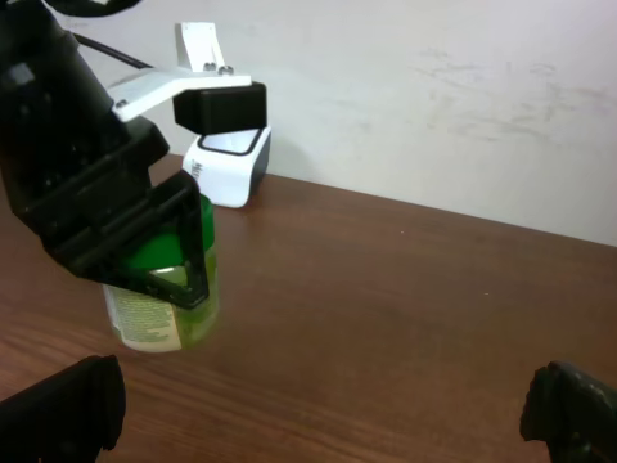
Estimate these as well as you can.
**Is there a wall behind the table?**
Yes, there is a pale wall behind the table.

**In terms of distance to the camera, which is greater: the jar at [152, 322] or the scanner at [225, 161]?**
scanner

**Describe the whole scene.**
A black robot gripper holds a green-lidded container with a label over a brown wooden surface. Behind it is a white and dark device standing near a pale, scuffed wall. Dark gripper parts also show at the bottom left and bottom right corners, and much of the surface is empty.

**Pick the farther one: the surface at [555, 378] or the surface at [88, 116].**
surface at [88, 116]

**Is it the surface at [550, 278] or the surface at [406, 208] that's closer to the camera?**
surface at [550, 278]

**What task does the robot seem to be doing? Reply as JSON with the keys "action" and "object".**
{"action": "gripping and moving, possibly to scan it", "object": "container with a green lid"}

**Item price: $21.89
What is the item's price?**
The item's price is $21.89.

